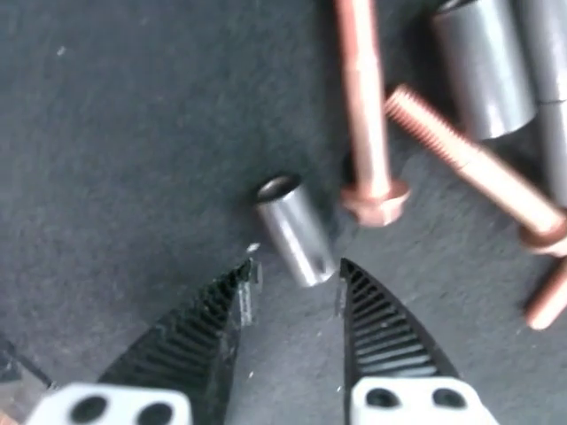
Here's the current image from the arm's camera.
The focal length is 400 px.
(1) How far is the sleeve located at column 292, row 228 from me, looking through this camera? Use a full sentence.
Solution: In this image, the depth of the sleeve located at column 292, row 228 is roughly 0.130 meters.
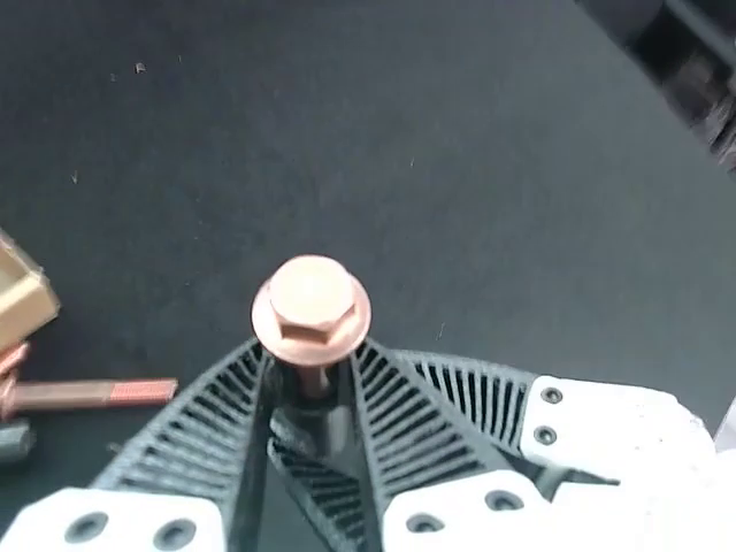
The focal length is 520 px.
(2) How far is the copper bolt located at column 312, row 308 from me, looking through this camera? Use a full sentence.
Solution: In this image, the depth of the copper bolt located at column 312, row 308 is roughly 0.104 meters.
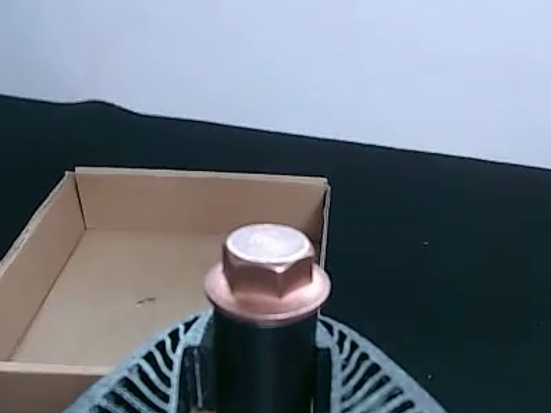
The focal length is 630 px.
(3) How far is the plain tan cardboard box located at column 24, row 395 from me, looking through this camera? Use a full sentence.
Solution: In this image, the depth of the plain tan cardboard box located at column 24, row 395 is roughly 0.267 meters.
